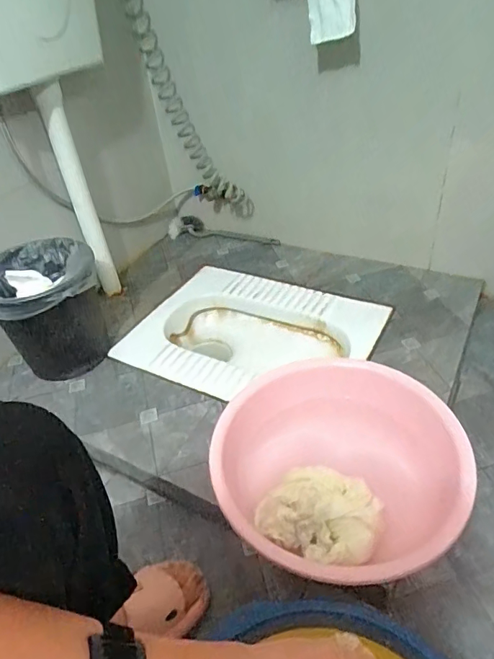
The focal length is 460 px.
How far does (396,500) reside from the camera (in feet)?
2.368

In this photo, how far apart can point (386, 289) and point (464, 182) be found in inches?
16.48

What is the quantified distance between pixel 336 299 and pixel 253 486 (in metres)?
0.579

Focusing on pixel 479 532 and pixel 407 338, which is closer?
pixel 479 532

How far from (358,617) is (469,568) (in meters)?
0.278

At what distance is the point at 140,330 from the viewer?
1.147 meters

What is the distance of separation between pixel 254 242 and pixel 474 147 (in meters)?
0.682

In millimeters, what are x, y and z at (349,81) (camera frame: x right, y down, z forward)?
(288, -694, 1293)

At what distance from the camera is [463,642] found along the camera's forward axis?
634mm

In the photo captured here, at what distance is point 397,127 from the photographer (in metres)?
1.449

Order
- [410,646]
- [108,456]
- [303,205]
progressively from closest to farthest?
[410,646], [108,456], [303,205]

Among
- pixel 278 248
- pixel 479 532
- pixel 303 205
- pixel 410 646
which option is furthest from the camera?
pixel 303 205

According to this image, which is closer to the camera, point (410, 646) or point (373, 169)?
point (410, 646)

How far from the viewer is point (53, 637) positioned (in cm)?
28.4

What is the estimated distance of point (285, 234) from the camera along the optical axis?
67.84 inches

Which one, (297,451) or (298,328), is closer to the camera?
(297,451)

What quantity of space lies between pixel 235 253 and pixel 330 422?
2.747 feet

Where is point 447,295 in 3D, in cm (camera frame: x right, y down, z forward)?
(51.4, -8.6, 118.1)

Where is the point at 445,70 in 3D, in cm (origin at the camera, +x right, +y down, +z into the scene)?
(51.4, -67.1, 119.4)

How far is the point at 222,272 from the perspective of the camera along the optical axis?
1.295 m

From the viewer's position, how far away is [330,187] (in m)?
1.598

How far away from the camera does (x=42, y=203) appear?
1.179 metres

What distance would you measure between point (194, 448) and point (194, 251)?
32.46 inches
